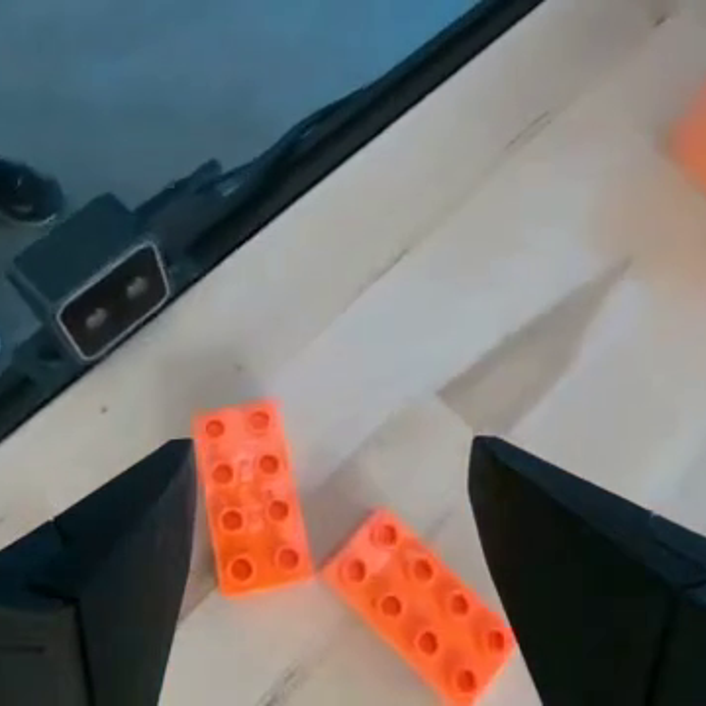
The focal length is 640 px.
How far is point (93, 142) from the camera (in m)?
1.205
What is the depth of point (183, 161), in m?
1.201
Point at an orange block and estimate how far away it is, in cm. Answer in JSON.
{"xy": [389, 575], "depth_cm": 21.4}
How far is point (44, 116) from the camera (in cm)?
121.9
